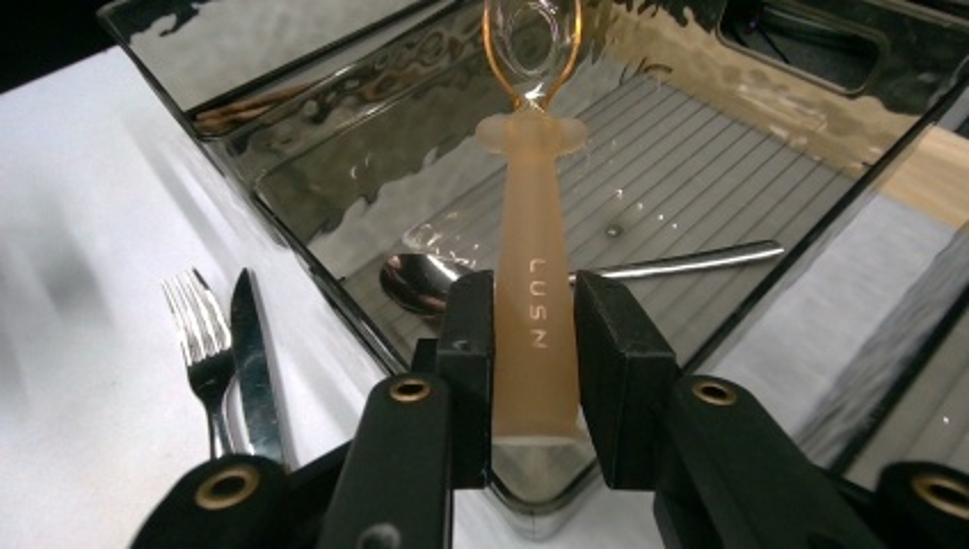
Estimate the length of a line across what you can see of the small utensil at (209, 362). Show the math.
Actual size: about 2.2 cm
Opposite edges: (188, 369), (232, 356)
Size in the image = sqrt((232 - 188)^2 + (369 - 356)^2) = 46 px
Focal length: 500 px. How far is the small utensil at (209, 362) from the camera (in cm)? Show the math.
Distance = focal length * actual size / size in the image = 500 * 2.2 / 46 = 23.9 cm
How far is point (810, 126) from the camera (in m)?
0.26
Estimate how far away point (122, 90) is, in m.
0.36
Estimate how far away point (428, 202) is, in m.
0.26
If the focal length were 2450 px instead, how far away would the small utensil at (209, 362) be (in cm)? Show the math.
Distance = focal length * actual size / size in the image = 2450 * 2.2 / 46 = 117.2 cm
